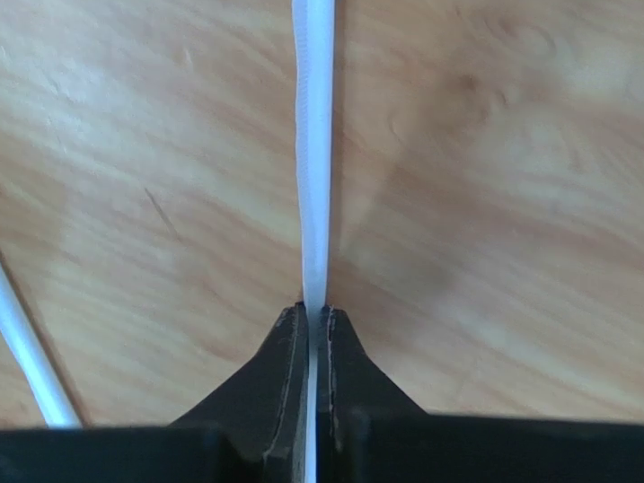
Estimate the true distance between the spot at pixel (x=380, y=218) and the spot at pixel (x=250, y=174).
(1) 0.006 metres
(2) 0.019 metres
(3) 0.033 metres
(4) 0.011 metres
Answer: 3
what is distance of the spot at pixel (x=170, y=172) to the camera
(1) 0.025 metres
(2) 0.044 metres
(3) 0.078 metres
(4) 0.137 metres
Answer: 4
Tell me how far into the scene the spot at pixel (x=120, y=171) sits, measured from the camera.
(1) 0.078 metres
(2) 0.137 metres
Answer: 2
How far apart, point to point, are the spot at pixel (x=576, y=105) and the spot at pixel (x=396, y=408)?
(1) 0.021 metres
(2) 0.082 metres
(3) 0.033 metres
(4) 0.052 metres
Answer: 2
